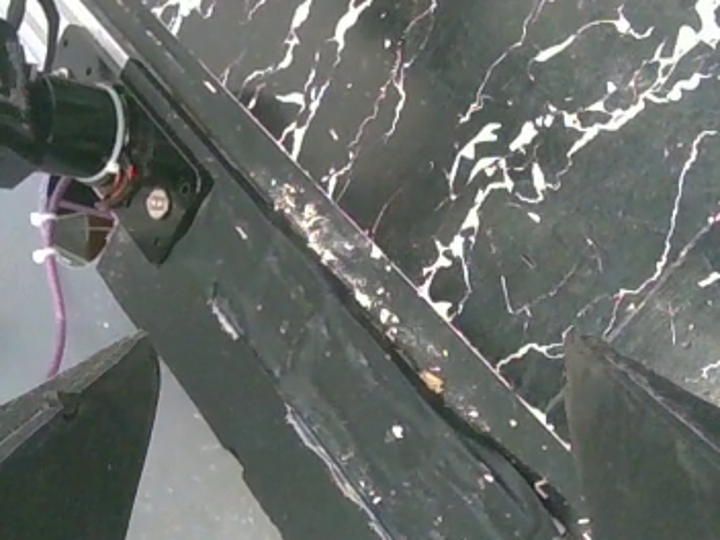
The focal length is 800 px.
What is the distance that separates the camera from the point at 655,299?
0.312m

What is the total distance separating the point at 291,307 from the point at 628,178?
0.639ft

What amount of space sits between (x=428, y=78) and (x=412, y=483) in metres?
0.193

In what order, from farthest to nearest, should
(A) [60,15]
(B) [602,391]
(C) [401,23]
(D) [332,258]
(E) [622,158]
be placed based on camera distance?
(A) [60,15] → (D) [332,258] → (C) [401,23] → (E) [622,158] → (B) [602,391]

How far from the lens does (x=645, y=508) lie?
0.350 feet

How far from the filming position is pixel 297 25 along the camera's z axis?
438 mm

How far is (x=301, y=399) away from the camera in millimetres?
427

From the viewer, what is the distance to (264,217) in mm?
456

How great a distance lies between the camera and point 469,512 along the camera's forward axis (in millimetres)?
364

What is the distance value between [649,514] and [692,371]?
0.216m

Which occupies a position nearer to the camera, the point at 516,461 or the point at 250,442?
the point at 516,461

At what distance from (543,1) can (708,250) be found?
130 millimetres

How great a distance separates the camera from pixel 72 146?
48.1 centimetres

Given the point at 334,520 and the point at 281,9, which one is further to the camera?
the point at 281,9

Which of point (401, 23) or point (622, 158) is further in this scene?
point (401, 23)

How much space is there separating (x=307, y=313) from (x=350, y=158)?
86 millimetres

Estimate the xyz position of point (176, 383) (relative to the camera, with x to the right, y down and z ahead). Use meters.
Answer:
(-0.111, 0.069, 0.489)

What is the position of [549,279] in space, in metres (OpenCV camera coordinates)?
(0.080, 0.004, 0.341)

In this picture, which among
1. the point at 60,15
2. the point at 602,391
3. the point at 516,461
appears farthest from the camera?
the point at 60,15

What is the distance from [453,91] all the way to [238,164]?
0.153 metres

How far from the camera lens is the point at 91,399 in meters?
0.116

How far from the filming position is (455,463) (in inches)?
14.56

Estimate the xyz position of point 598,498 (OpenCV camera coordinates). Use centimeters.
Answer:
(3.8, 3.7, 12.9)
